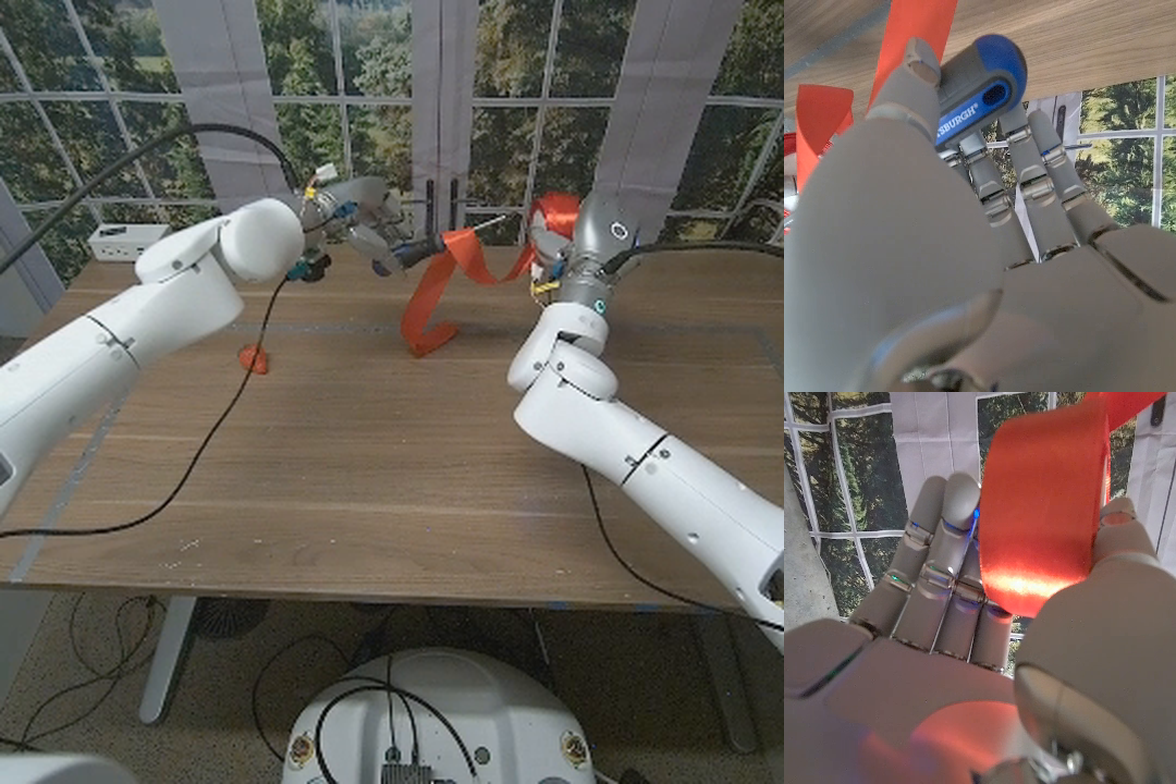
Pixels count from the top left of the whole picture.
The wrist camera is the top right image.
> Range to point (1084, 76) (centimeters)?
39.6 cm
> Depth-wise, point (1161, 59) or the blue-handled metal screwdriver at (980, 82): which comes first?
the blue-handled metal screwdriver at (980, 82)
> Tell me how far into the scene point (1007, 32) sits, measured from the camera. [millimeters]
329 mm
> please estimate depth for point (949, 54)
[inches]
15.3 in
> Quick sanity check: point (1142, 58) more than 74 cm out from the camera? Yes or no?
no
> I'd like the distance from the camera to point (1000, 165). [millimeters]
494 mm
